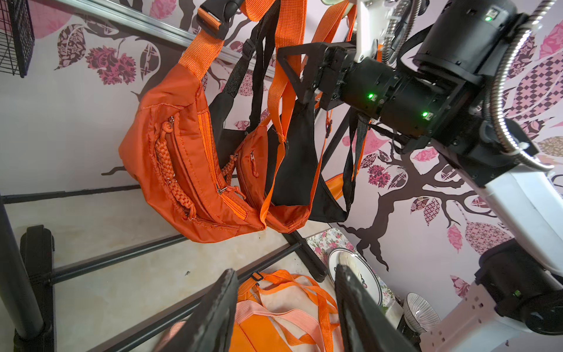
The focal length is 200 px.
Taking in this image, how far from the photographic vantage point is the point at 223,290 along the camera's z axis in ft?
0.265

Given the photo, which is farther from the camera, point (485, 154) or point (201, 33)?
point (201, 33)

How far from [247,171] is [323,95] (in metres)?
0.223

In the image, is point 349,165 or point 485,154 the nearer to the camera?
point 485,154

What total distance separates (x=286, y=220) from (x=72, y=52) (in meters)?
0.540

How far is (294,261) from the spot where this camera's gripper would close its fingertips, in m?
0.574

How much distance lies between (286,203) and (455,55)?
0.397 m

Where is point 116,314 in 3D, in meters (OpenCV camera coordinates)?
(-0.305, 0.248, 0.358)

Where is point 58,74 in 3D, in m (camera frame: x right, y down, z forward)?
(-0.450, -0.177, 0.392)

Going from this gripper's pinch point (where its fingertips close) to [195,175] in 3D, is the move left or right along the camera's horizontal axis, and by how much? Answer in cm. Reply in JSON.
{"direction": "left", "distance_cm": 12.8}

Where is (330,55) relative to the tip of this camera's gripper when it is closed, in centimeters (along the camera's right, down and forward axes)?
(5.1, -16.6, 11.8)

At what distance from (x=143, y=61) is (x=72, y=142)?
249 mm

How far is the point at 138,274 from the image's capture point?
1.370 feet

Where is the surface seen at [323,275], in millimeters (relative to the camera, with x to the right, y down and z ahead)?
(122, 301, 596)

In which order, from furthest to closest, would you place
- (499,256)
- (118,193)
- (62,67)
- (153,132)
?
(118,193) > (62,67) > (499,256) > (153,132)

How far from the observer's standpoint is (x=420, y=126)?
0.206 m

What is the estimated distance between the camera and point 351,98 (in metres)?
0.235

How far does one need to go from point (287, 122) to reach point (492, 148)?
0.244 m

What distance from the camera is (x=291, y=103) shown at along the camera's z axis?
1.007 feet

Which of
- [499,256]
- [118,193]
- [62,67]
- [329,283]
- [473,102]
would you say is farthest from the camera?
[329,283]

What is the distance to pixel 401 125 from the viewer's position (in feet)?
0.714

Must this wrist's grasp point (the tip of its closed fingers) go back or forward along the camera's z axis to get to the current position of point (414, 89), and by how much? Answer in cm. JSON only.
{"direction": "forward", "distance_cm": 10.9}

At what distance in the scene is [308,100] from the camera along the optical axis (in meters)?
0.246

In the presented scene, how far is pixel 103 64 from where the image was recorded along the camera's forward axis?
0.423m

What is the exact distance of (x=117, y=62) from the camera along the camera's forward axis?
0.436 metres

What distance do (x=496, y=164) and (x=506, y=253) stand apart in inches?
7.84

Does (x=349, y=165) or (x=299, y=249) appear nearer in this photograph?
(x=349, y=165)
